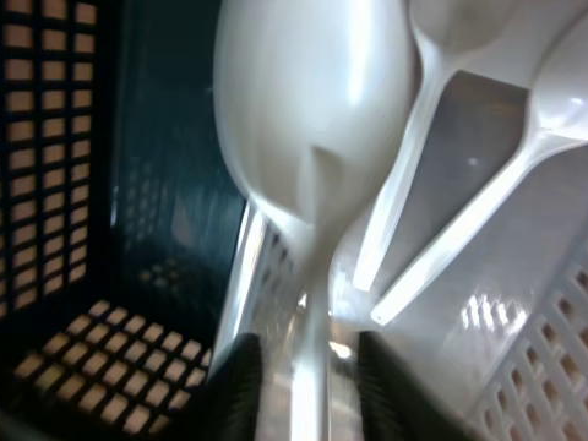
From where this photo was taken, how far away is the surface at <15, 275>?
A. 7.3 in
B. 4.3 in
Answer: A
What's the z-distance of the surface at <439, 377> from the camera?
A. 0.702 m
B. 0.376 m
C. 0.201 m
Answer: C
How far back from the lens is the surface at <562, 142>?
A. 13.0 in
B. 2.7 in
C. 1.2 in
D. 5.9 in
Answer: D
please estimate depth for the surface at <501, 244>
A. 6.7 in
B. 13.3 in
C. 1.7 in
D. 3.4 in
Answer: A
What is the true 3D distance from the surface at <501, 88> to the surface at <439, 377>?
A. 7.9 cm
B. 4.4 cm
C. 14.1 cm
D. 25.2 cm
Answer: C
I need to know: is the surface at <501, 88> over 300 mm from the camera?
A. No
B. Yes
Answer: A
